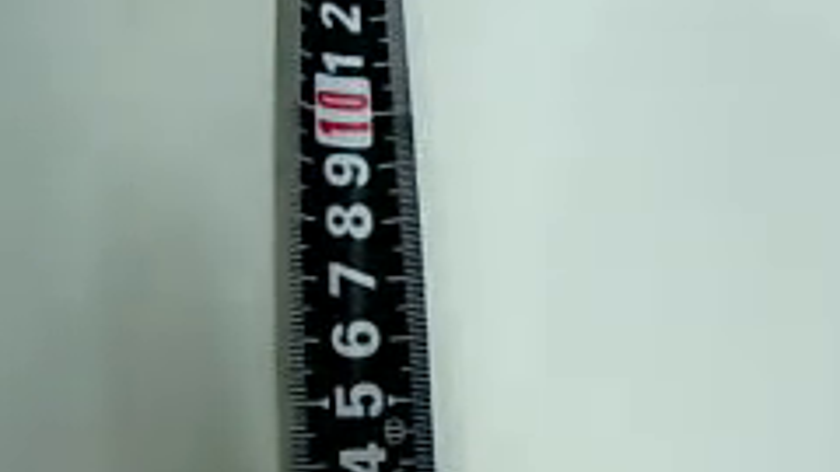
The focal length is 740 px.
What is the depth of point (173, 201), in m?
0.135
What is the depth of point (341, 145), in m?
0.126
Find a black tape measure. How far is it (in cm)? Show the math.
Pixel: (355, 312)
Edge pixels: (292, 206), (415, 201)
Apparent size = sqrt((415 - 292)**2 + (206 - 201)**2) = 123 px
Real size ~ 2.1 cm
Distance from the camera = focal length * real size / apparent size = 740 * 2.1 / 123 = 12.6 cm
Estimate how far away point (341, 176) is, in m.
0.125
